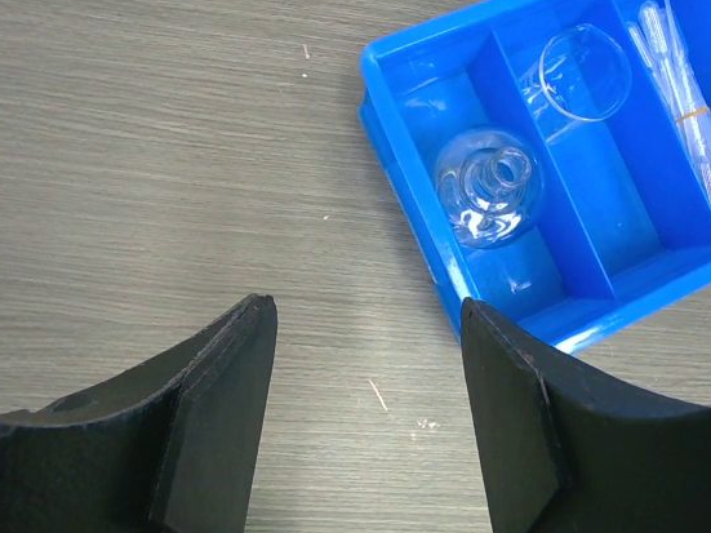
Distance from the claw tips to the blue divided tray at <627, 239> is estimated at 11.3 inches.
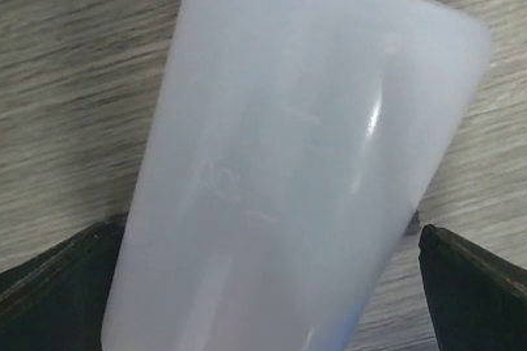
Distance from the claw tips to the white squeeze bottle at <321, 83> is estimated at 2.9 inches.
